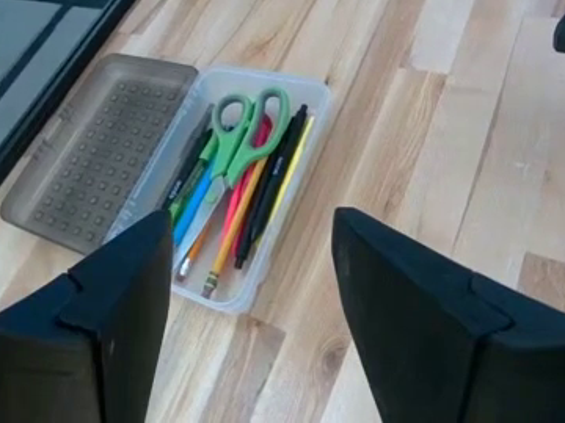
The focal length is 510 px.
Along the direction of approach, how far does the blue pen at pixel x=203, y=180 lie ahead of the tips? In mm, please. 319 millimetres
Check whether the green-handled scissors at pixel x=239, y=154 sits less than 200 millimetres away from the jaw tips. no
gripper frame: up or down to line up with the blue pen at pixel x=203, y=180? down
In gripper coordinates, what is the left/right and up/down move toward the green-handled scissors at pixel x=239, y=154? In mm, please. right: 15 millimetres, then down: 104 millimetres
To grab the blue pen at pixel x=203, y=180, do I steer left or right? left
